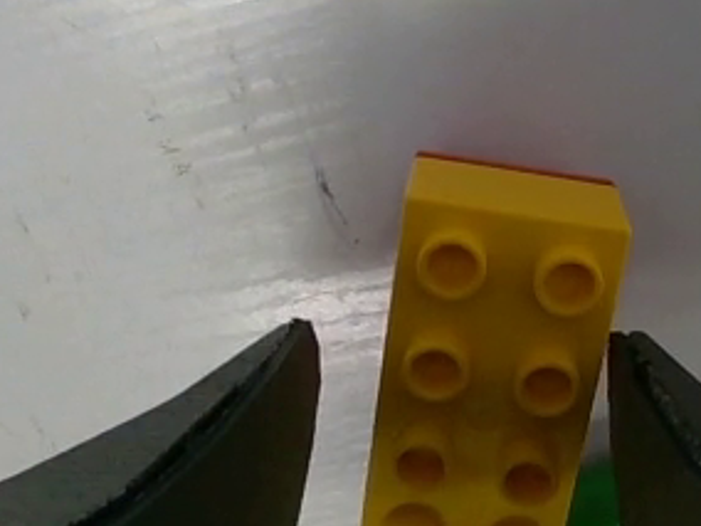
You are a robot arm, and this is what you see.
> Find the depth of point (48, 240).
18.5 cm.
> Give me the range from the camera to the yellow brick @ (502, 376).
13.8 cm.
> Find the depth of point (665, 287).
17.1 cm.
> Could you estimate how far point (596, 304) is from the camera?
13.2 cm.
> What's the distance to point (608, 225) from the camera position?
12.9 cm.
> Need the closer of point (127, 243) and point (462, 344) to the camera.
Point (462, 344).
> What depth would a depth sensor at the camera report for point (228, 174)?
17.5 cm.
